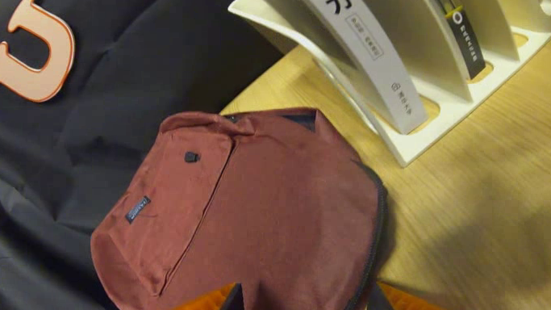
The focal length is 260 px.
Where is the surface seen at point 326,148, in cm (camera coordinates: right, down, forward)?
(4.2, -0.7, 21.4)

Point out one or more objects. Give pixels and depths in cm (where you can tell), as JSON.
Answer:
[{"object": "wooden table", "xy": [548, 198]}, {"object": "white bookshelf", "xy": [452, 52], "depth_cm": 15.4}, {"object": "dark red schoolbag", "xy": [258, 228]}]

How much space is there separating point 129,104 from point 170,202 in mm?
380

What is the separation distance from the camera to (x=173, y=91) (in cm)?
54.8

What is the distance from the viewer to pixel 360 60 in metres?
0.164

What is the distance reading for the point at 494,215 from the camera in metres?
0.137

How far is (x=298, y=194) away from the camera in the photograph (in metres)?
0.200

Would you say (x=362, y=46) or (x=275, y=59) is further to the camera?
(x=275, y=59)

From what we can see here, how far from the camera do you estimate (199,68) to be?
535 millimetres

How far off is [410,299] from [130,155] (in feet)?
2.239

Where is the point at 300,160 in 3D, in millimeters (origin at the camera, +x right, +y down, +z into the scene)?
(21, 5, 218)

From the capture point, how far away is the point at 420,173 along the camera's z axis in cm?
19.5

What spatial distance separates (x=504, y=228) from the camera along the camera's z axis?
0.126 m

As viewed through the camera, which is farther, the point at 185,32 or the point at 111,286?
the point at 185,32

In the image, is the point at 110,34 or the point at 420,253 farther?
the point at 110,34

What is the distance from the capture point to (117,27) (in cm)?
39.5

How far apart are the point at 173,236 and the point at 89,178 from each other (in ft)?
1.722

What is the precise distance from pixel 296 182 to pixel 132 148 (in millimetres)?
549
